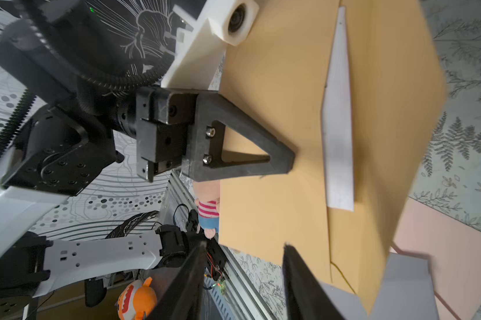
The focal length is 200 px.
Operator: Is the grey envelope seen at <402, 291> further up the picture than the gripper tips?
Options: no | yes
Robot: no
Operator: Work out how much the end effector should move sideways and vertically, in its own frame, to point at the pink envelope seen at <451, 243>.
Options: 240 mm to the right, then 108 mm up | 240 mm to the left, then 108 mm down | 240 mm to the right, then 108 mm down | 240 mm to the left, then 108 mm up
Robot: 240 mm to the right, then 108 mm down
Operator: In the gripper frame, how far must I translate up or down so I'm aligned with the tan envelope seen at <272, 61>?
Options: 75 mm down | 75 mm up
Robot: 75 mm up
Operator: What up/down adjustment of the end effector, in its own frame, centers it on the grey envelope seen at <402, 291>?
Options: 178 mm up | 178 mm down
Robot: 178 mm down
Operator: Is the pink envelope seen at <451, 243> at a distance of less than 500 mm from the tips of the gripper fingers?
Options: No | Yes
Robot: Yes
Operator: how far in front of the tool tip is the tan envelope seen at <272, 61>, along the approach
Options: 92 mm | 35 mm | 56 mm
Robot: 92 mm
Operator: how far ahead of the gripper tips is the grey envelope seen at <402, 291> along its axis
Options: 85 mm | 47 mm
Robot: 85 mm
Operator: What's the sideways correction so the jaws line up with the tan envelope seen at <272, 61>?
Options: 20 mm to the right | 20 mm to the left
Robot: 20 mm to the right
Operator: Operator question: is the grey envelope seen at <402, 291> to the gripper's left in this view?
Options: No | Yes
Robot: No
